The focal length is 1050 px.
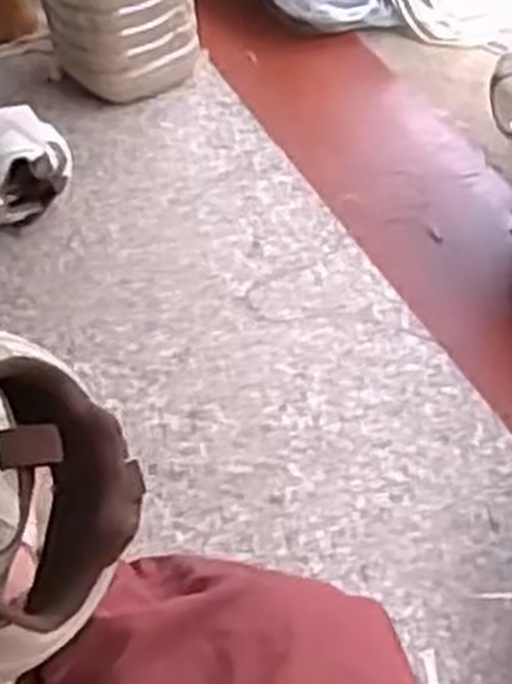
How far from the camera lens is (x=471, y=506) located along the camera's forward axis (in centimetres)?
98.5

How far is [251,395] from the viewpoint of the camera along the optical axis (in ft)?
3.626

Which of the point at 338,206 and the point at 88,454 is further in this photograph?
the point at 338,206

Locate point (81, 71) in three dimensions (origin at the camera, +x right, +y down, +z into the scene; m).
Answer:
(-0.234, -0.365, 1.452)

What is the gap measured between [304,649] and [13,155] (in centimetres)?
88.2

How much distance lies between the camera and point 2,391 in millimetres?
406

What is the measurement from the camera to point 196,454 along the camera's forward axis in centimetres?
104.7

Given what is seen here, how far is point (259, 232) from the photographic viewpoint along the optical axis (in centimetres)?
126.3

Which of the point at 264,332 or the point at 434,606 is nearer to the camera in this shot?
the point at 434,606

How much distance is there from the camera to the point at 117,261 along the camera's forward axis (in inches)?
49.54

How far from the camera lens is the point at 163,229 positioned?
1286 millimetres

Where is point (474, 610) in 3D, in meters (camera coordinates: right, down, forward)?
(0.194, 0.238, 0.922)

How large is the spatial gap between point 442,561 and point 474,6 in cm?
98.1

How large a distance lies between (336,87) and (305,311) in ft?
1.472

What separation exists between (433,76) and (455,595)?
2.660ft

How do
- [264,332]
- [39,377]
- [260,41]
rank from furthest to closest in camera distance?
[260,41]
[264,332]
[39,377]

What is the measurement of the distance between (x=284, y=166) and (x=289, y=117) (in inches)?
4.71

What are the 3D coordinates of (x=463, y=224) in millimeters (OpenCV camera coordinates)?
(249, -141, 1243)

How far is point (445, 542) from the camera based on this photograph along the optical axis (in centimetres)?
96.7

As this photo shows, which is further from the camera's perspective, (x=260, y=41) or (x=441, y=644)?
(x=260, y=41)

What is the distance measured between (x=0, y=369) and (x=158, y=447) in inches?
25.75

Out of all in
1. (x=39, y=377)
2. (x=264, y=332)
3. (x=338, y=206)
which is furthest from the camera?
(x=338, y=206)

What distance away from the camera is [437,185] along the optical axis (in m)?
1.305
